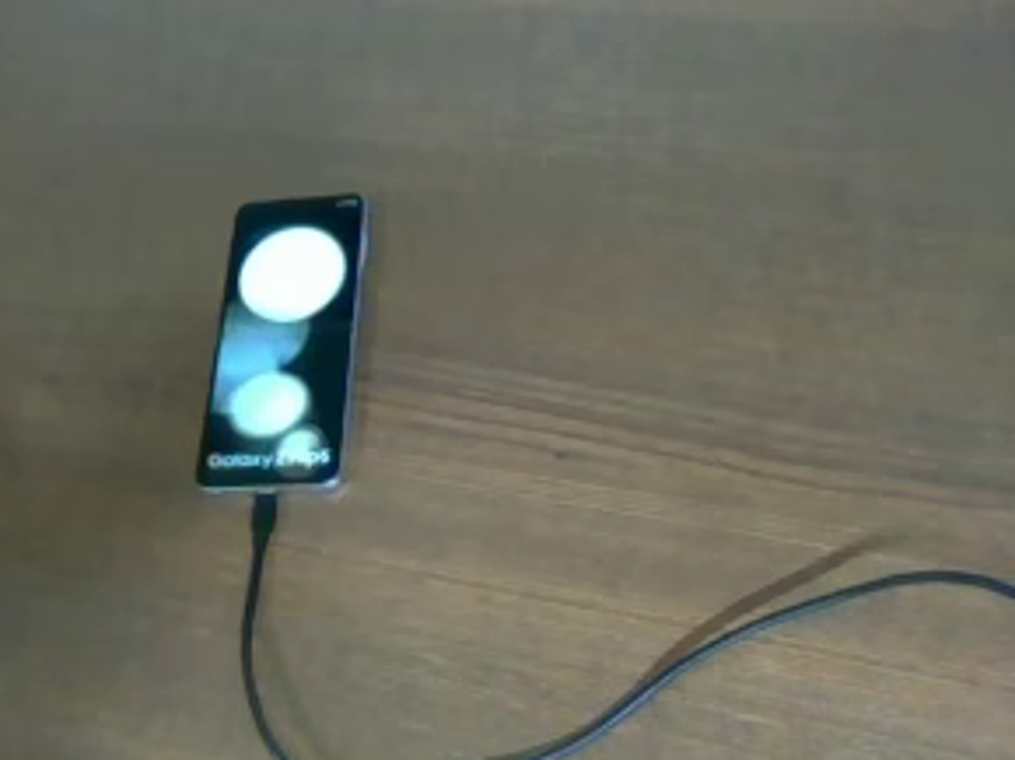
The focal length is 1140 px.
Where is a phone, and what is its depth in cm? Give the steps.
Location: (285, 376)
Opposite edges: (220, 335), (356, 348)
Size in the image = sqrt((356 - 220)**2 + (348 - 335)**2) = 137 px
Actual size ~ 7.2 cm
Distance from the camera = focal length * actual size / size in the image = 1140 * 7.2 / 137 = 59.9 cm
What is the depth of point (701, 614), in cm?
47.3
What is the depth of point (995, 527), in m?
0.470
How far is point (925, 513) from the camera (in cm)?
47.8
